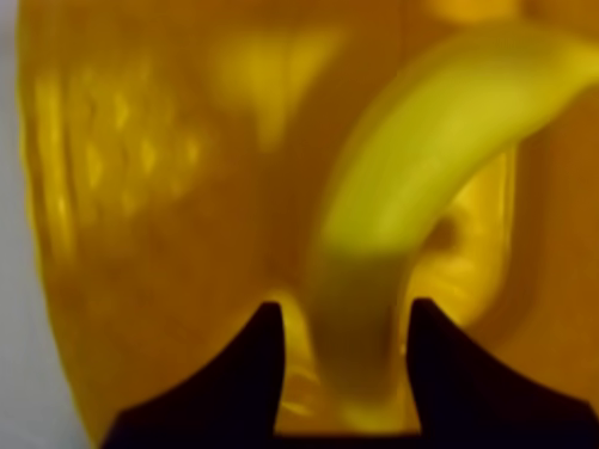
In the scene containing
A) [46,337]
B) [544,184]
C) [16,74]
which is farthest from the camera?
[46,337]

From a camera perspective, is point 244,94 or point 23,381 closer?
point 244,94

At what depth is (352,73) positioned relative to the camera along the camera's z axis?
19.1 centimetres

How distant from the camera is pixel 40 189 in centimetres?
24.0

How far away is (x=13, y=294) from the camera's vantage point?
271 mm

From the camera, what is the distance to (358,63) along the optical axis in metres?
0.189

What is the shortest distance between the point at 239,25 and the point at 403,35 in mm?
74

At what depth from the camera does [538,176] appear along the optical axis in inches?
7.03

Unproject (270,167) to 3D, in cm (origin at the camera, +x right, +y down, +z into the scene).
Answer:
(-1.3, -2.6, 20.9)

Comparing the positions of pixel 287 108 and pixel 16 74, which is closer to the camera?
pixel 287 108

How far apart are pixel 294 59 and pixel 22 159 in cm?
17.7

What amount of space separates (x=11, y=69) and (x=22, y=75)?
0.013 meters

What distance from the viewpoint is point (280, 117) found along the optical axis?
0.204 metres

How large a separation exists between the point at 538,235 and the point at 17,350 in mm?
340

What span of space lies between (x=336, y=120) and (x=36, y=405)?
0.991 feet

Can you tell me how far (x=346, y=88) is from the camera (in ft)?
0.633

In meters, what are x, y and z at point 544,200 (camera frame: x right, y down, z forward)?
(0.104, -0.011, 0.177)

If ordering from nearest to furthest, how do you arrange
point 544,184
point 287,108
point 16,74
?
1. point 544,184
2. point 287,108
3. point 16,74

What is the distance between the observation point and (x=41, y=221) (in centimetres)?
24.5

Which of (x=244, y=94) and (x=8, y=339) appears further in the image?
(x=8, y=339)

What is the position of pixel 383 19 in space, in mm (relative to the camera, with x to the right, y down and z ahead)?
(35, -88, 183)

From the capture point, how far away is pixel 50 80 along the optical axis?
0.731 feet

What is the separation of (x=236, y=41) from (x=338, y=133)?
64 mm
